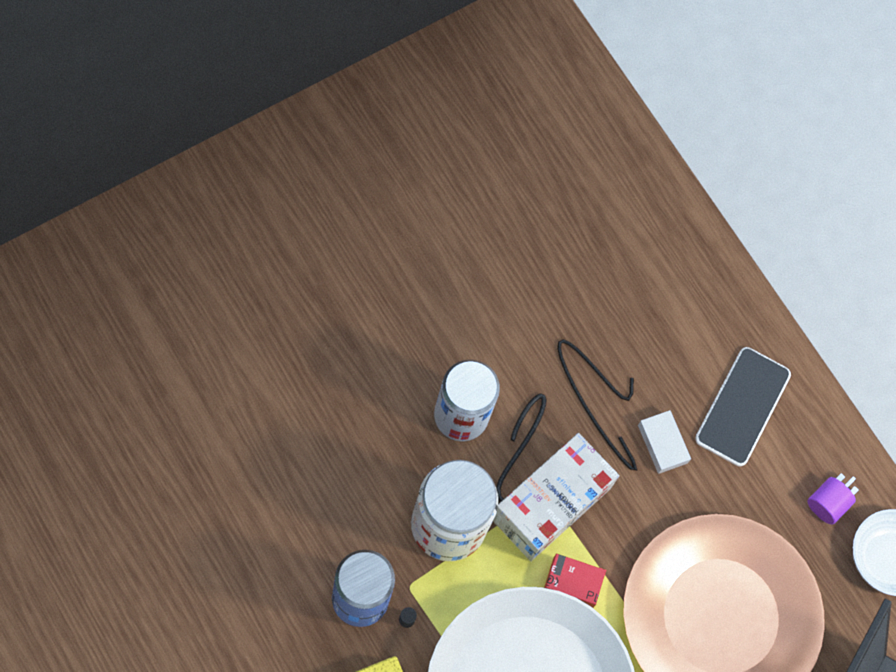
Query: Before the grasp: does the jar fit within a 0.7 ft grip aperture?
Result: yes
Query: Length of the box seen at (576, 579)?
Result: I make the box seen at (576, 579) about 0.2 ft.
Query: is the box seen at (576, 579) thinner than 0.1 ft across
Result: no
Query: How far do you reckon the jar seen at (454, 510) is from the box seen at (576, 579)?
Result: About 0.7 ft, straight-line.
